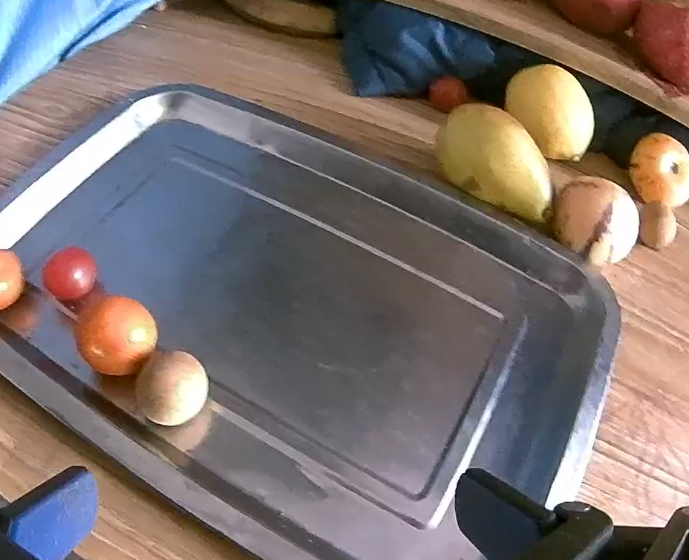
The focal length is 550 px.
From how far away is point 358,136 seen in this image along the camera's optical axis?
33.1 cm

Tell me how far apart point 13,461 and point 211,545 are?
0.287 ft

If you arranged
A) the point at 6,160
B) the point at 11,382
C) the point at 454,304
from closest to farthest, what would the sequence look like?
the point at 11,382, the point at 454,304, the point at 6,160

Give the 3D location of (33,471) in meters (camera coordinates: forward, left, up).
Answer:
(0.182, 0.121, -0.073)

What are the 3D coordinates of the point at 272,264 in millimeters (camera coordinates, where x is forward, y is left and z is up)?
(260, 34, 7)

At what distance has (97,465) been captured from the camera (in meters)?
0.189

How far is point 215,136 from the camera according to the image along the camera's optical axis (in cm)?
31.3

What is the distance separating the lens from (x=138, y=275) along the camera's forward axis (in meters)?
0.248

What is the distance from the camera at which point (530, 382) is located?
237mm

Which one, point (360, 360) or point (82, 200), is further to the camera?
point (82, 200)

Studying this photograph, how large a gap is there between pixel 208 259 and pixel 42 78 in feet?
0.751

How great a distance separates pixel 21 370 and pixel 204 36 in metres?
0.307

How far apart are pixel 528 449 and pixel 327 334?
0.100 meters

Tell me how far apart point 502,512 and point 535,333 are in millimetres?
163

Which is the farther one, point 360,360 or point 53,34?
point 53,34

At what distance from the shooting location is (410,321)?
0.249m

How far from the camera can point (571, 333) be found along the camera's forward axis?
0.255 m

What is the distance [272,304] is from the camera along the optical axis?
24.6 cm

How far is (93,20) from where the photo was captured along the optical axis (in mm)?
340

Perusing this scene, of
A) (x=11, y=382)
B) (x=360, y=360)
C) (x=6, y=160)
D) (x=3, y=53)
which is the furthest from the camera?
(x=3, y=53)

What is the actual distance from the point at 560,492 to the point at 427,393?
0.070m

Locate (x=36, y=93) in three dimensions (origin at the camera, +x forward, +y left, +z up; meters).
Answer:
(0.336, 0.213, 0.139)

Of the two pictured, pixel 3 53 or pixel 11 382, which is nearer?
pixel 11 382
